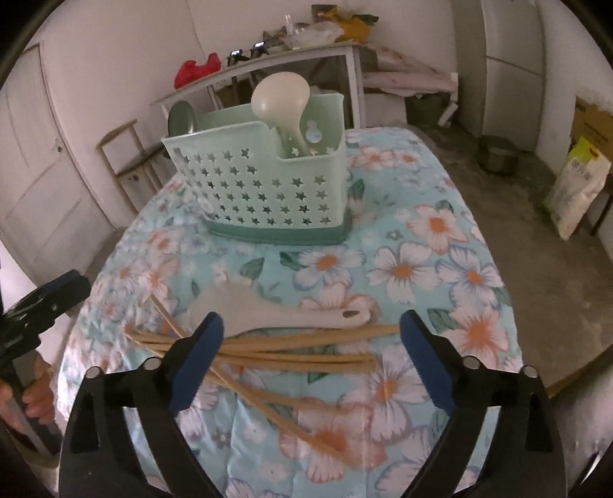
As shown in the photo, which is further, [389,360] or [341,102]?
[341,102]

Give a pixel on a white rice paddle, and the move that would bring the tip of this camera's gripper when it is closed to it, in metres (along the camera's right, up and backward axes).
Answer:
(276, 312), offset (-0.032, -0.014, -0.060)

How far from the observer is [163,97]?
3.038 feet

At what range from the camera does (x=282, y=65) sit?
1481 mm

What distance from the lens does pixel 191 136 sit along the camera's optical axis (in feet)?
0.54

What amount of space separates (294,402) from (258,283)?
11.2 cm

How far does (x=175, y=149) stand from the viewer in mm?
182

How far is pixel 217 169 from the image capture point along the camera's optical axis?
190mm

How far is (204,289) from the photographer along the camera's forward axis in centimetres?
21.5

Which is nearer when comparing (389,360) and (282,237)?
(389,360)

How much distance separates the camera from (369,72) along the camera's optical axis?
1.41 meters

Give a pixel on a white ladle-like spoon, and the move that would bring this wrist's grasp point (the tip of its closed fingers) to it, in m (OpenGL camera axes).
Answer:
(279, 100), offset (-0.031, 0.169, -0.046)

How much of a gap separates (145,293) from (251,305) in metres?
0.14

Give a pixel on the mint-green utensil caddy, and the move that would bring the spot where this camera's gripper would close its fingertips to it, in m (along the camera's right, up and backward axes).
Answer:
(260, 191), offset (-0.048, 0.090, -0.073)

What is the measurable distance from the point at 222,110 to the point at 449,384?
0.897 ft

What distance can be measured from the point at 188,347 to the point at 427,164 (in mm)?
355

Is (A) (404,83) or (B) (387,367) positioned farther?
(A) (404,83)

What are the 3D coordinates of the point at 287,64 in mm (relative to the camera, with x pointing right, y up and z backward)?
(-213, 1528, -1472)

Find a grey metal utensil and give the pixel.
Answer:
(182,116)

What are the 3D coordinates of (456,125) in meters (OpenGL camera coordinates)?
(1.237, 1.094, -1.545)

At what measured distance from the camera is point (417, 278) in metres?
0.19
